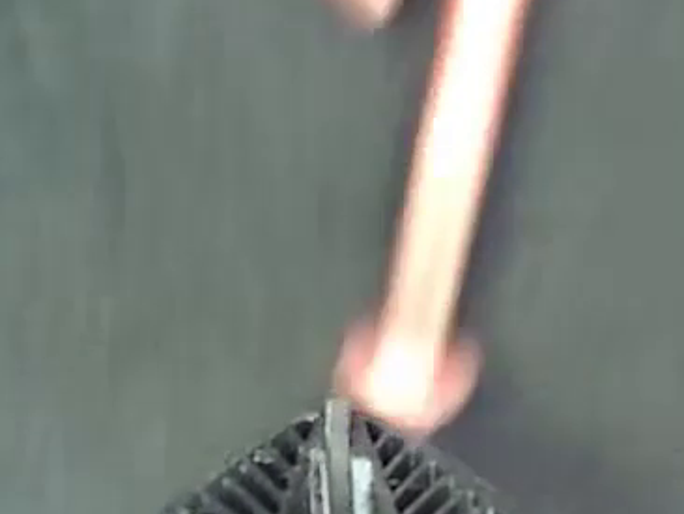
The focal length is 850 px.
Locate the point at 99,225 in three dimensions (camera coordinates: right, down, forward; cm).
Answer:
(-3.3, -0.4, 12.1)

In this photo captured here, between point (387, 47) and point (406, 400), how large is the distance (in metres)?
0.045

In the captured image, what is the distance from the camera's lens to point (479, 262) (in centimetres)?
11.3

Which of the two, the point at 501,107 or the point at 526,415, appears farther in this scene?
the point at 526,415

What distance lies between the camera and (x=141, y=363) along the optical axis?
5.34 inches

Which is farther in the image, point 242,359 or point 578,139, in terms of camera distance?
point 242,359

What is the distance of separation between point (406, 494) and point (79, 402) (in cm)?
6.5

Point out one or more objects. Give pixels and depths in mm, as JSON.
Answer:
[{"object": "copper bolt", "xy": [455, 159], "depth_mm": 100}]

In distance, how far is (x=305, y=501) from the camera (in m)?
0.115

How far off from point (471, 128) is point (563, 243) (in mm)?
21

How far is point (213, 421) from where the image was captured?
0.461 ft

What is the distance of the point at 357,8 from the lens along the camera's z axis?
97 millimetres

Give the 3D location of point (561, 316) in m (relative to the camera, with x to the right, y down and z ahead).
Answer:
(0.030, 0.008, 0.116)

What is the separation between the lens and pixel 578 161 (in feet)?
0.329

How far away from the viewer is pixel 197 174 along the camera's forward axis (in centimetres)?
11.4

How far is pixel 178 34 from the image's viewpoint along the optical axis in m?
0.103
